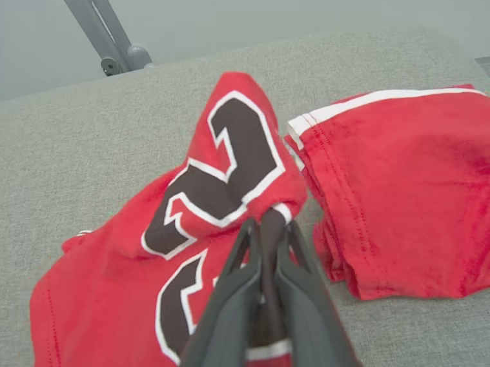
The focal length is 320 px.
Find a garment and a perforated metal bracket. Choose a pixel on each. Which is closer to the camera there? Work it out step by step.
Garment: pixel (448, 222), depth ≈ 20.1 cm
Perforated metal bracket: pixel (124, 57), depth ≈ 68.3 cm
Comparison: 20.1 < 68.3
Closer: garment
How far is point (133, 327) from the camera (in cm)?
14.5
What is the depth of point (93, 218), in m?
0.266
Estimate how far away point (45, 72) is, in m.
0.678
